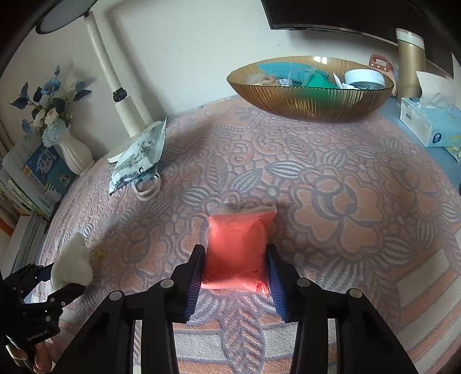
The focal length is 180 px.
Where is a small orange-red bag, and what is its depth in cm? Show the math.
Position in the image: (237, 242)
Edge pixels: (208, 245), (265, 250)
Size in the image = √((265 - 208)² + (250 - 245)²) = 57 px
Physical size ≈ 3.8 cm
Depth = focal length · physical size / size in the image = 180 · 3.8 / 57 = 12.0 cm
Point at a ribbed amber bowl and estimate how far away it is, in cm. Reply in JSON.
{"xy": [296, 103], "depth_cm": 15.6}
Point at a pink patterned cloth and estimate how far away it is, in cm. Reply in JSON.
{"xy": [368, 213], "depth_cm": 11.3}
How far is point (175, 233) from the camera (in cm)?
15.9
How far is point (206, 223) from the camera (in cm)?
15.6
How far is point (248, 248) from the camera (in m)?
0.11
